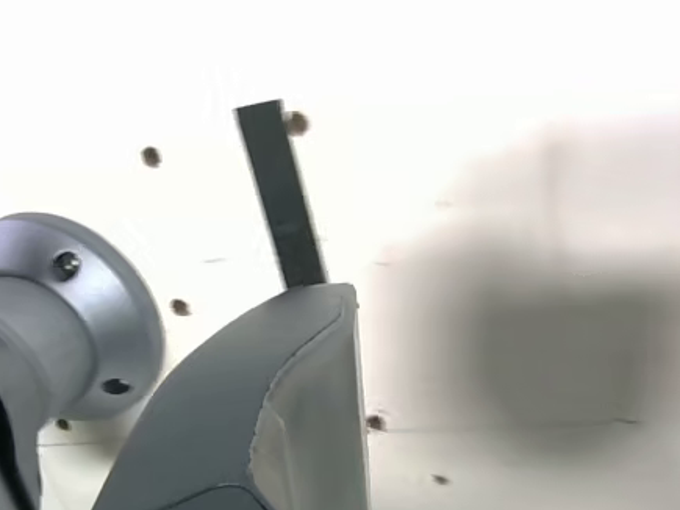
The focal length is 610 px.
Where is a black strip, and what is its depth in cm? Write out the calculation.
Location: (283, 204)
Edges: (261, 200), (302, 189)
Size in the image = sqrt((302 - 261)^2 + (200 - 189)^2) = 42 px
True size: about 1.7 cm
Depth = focal length * true size / size in the image = 610 * 1.7 / 42 = 24.7 cm
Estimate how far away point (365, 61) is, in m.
0.213
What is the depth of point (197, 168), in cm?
24.5
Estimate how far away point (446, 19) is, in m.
0.202
